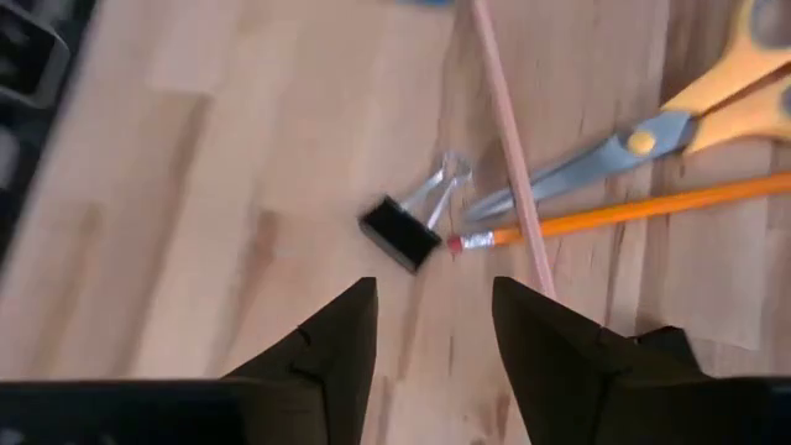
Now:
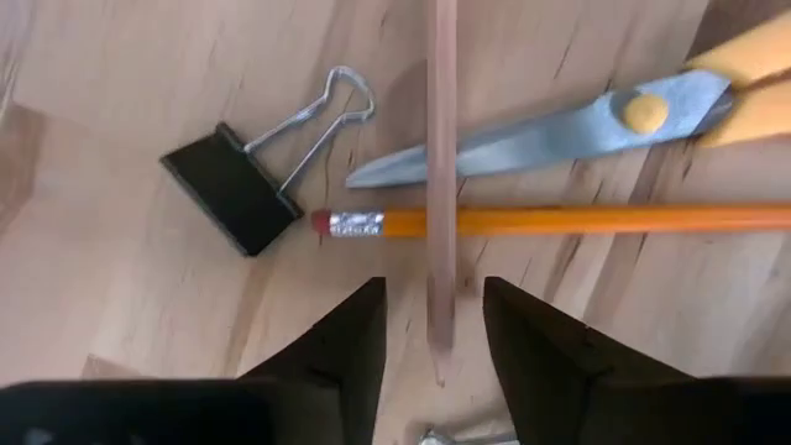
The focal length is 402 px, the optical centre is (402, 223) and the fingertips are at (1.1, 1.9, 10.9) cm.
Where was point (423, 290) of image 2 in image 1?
[527, 277]
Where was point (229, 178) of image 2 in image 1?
[397, 224]
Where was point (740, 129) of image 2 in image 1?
[706, 140]
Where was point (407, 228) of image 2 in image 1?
[508, 238]
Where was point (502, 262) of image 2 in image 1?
[575, 250]
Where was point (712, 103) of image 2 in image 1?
[682, 128]
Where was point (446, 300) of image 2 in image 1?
[547, 280]
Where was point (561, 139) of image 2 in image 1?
[593, 166]
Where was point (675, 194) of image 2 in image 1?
[678, 187]
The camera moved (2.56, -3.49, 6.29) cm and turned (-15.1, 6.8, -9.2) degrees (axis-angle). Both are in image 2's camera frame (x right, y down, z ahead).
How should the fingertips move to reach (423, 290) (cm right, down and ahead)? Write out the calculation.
In image 1: (527, 277)
Lens distortion: small
Corrected for the turn = (527, 277) rotated by (15.1, -6.8, 9.2) degrees = (474, 186)
Shift in y = 186 - 290 = -104 px
Pixels from centre = 186 - 223 = -37 px
Depth = (focal length * move down - pixels from centre * move ahead) / shift = (402 * (-3.49) - (-37) * 6.29) / (-104) = (-1402.98 - (-232.73)) / (-104) = -1170.25 / (-104) = 11.3 cm
Right of the camera = (x - centre x) * depth / focal length = (423 - 402) * 11.3 / 402 = 0.6 cm
Down from the camera = (y - centre y) * depth / focal length = (290 - 223) * 11.3 / 402 = 1.9 cm
From the fingertips = (right, down, depth) - fingertips = (0.6, 1.9, 11.3) - (1.1, 1.9, 10.9) = (-0.5, 0.0, 0.4) cm
Between the fingers? yes
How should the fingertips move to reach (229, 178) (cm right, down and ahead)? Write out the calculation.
In image 1: (397, 224)
Lens distortion: small
Corrected for the turn = (397, 224) rotated by (15.1, -6.8, 9.2) degrees = (357, 111)
Shift in x = 357 - 229 = 128 px
Pixels from centre = 357 - 402 = -45 px
Depth = (focal length * move right - pixels from centre * move ahead) / shift = (402 * 2.56 - (-45) * 6.29) / 128 = (1029.12 - (-283.05)) / 128 = 1312.17 / 128 = 10.3 cm
Right of the camera = (x - centre x) * depth / focal length = (229 - 402) * 10.3 / 402 = -4.4 cm
Down from the camera = (y - centre y) * depth / focal length = (178 - 223) * 10.3 / 402 = -1.2 cm
From the fingertips = (right, down, depth) - fingertips = (-4.4, -1.2, 10.3) - (1.1, 1.9, 10.9) = (-5.5, -3.1, -0.6) cm
Between the fingers? no
